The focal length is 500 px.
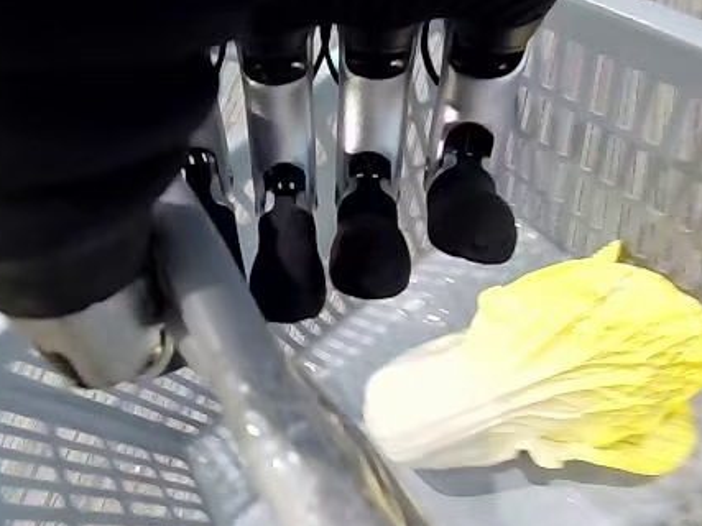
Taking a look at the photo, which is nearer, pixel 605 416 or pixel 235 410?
pixel 235 410

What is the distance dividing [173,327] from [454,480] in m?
0.279

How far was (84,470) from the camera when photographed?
0.882 ft

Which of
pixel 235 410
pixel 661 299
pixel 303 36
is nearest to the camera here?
pixel 235 410

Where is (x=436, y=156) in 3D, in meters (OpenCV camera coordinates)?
(0.023, -0.029, 0.140)

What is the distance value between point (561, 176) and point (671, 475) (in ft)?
0.542

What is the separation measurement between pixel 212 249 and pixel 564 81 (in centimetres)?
22.7

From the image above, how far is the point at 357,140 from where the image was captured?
0.134m

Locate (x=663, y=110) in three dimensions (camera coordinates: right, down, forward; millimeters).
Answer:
(127, -63, 224)

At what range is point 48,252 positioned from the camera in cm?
6.2

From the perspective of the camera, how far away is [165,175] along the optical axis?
0.067 m

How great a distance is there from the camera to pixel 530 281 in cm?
28.3

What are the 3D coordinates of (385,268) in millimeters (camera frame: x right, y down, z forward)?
(9, 1, 132)

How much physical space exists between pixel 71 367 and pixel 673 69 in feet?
0.761

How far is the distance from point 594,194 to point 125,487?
0.313 metres

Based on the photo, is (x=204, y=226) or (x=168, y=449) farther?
(x=168, y=449)

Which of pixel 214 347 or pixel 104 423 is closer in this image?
pixel 214 347

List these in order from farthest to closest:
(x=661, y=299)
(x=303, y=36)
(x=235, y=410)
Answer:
(x=661, y=299), (x=303, y=36), (x=235, y=410)

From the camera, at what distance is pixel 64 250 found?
0.207 ft

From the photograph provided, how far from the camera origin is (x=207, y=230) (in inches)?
3.37

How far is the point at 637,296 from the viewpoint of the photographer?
0.868 feet

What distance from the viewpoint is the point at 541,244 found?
0.350 meters

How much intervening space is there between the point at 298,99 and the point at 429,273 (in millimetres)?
265
